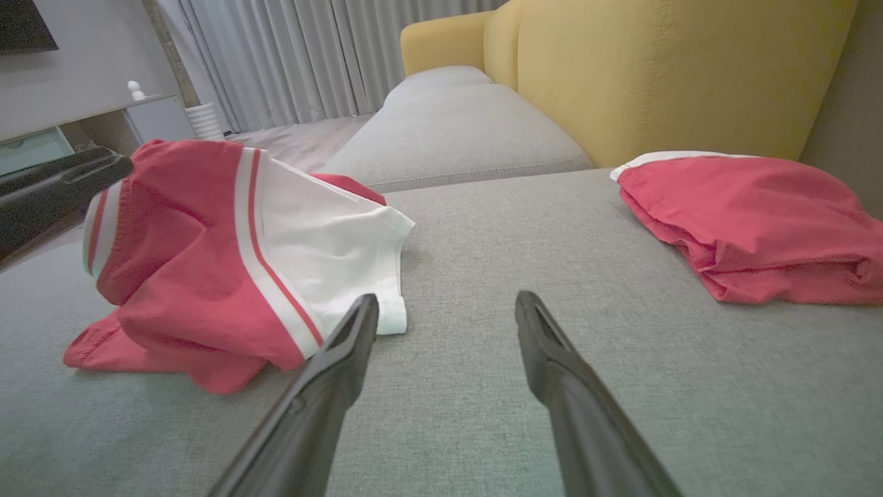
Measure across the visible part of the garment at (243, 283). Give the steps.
Real size ≈ 15.6 cm
Opposite edges: (226, 392), (265, 152)
Apparent size = √((265 − 226)² + (392 − 152)²) = 243 px
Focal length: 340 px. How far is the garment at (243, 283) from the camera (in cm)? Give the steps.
Distance from the camera = focal length × real size / apparent size = 340 × 15.6 / 243 = 21.8 cm
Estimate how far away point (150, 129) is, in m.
2.221
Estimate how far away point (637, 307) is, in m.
0.218
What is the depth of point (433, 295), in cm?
24.7
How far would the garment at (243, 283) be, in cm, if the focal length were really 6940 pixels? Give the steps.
Distance from the camera = focal length × real size / apparent size = 6940 × 15.6 / 243 = 445.5 cm
